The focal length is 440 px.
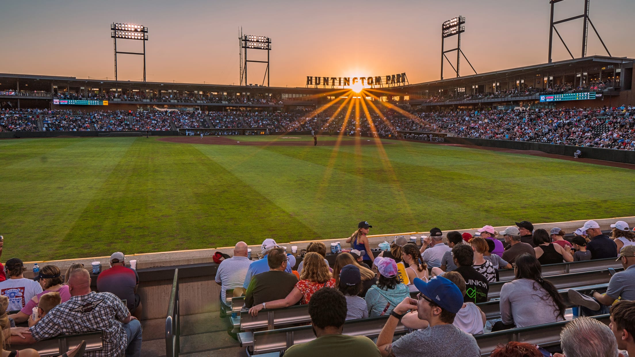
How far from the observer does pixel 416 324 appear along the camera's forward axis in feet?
12.5

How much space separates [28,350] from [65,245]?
8967mm

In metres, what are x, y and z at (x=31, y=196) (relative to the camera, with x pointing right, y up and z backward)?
(-12.06, -0.77, -18.41)

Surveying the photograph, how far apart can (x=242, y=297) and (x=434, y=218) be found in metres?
10.4

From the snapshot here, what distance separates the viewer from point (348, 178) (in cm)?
2416

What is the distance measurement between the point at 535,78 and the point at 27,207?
69.0 metres

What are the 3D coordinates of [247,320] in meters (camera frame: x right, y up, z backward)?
(-0.76, -1.56, -4.79)

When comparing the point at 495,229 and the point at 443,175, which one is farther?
the point at 443,175

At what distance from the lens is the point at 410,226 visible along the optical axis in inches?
543

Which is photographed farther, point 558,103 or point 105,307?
point 558,103

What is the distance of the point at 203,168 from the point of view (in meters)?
27.8

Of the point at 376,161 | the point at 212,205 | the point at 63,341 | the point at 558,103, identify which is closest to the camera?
the point at 63,341

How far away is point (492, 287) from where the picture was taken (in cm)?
579

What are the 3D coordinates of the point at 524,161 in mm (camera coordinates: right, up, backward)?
(15479, 1237, -32688)

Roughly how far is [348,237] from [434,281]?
31.0ft

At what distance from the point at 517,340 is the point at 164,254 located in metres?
6.72

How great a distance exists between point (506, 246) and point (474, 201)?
8.98m

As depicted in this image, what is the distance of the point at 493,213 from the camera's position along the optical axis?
1547 cm

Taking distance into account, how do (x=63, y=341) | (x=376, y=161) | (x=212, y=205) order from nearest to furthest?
(x=63, y=341)
(x=212, y=205)
(x=376, y=161)

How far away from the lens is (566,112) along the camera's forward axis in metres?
51.3

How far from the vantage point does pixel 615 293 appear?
16.1 ft

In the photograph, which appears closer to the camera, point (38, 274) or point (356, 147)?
point (38, 274)

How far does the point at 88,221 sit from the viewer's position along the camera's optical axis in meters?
14.4
